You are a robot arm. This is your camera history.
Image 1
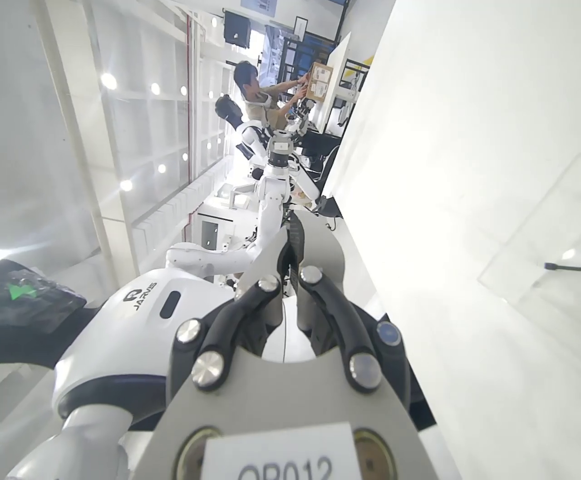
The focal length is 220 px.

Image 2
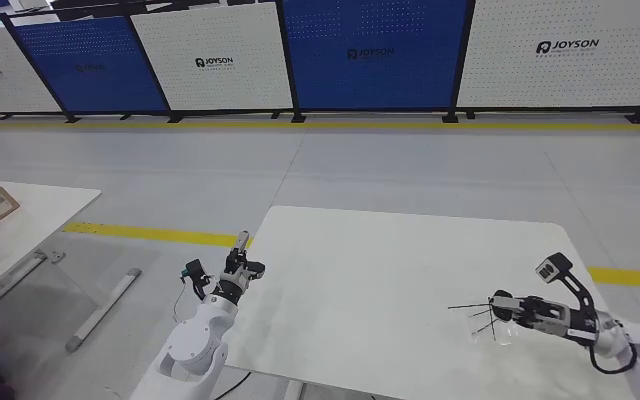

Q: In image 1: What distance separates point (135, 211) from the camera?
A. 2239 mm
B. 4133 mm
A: B
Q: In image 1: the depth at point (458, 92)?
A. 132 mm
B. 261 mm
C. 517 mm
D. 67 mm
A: B
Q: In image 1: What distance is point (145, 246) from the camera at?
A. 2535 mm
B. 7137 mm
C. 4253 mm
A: C
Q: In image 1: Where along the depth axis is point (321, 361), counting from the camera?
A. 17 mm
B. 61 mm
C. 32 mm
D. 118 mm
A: B
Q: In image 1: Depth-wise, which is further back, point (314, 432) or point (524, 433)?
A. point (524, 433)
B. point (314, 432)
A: A
